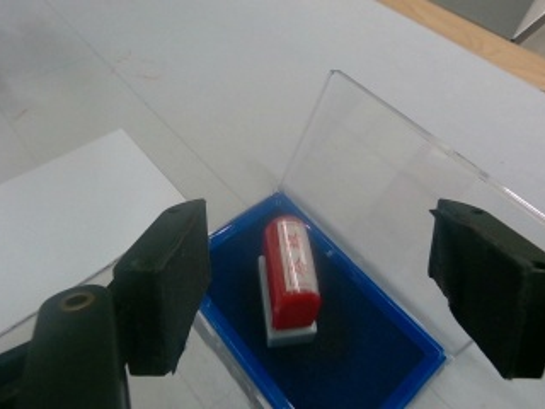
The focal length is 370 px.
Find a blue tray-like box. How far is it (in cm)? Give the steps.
Pixel: (372, 358)
Opposite edges: (252, 378), (359, 268)
Apparent size = sqrt((359 - 252)**2 + (378 - 268)**2) = 153 px
Real size ~ 8.0 cm
Depth = focal length * real size / apparent size = 370 * 8.0 / 153 = 19.3 cm
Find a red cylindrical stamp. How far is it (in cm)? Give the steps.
Pixel: (286, 244)
Opposite edges: (285, 216), (298, 326)
Apparent size = sqrt((298 - 285)**2 + (326 - 216)**2) = 111 px
Real size ~ 4.9 cm
Depth = focal length * real size / apparent size = 370 * 4.9 / 111 = 16.3 cm
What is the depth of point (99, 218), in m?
0.236
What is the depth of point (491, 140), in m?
0.306
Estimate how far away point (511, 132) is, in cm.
31.4
